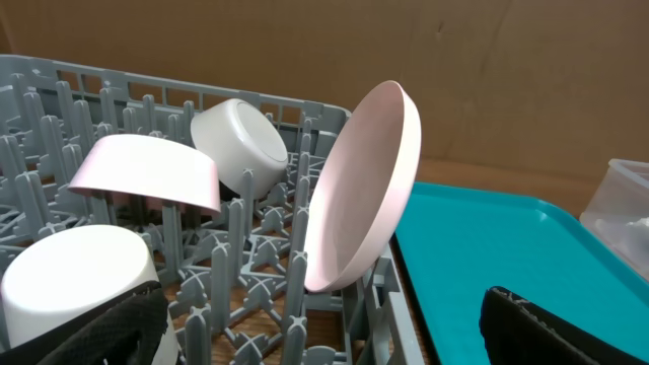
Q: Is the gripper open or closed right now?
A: The gripper is open.
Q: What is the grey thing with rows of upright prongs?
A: It is a dish rack.
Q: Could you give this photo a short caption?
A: Pink and white dishes drying in a rack
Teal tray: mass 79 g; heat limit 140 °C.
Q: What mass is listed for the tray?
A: 79 g
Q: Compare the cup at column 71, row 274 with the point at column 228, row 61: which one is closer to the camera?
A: The cup at column 71, row 274.
